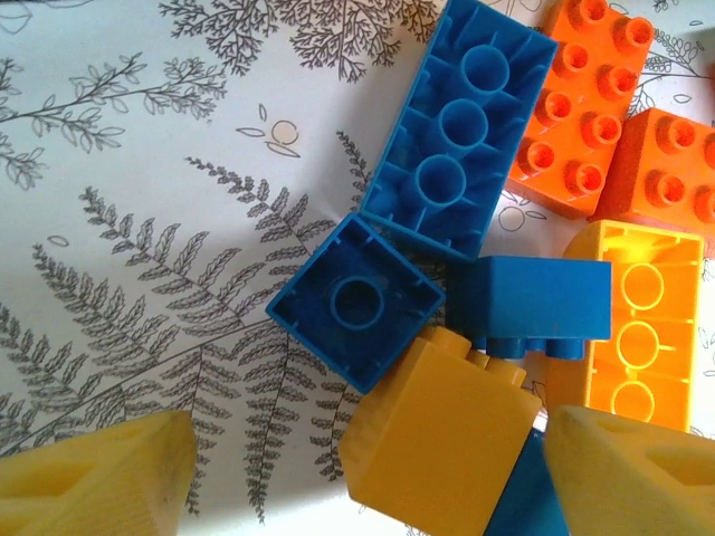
Looking from the camera, should the label 'the blue lego seen at x=359, y=302 is on the right of the small blue brick seen at x=515, y=306' be rejected?
Options: no | yes
yes
Once the picture is rotated 180 degrees, which would have the larger top-origin y pixel value, the small blue brick seen at x=515, y=306 or the red-orange lego seen at x=564, y=155?
Options: the small blue brick | the red-orange lego
the red-orange lego
To carry the small blue brick seen at x=515, y=306 over to the blue lego seen at x=359, y=302, should the arm head toward the right side of the frame?
Options: no | yes
no
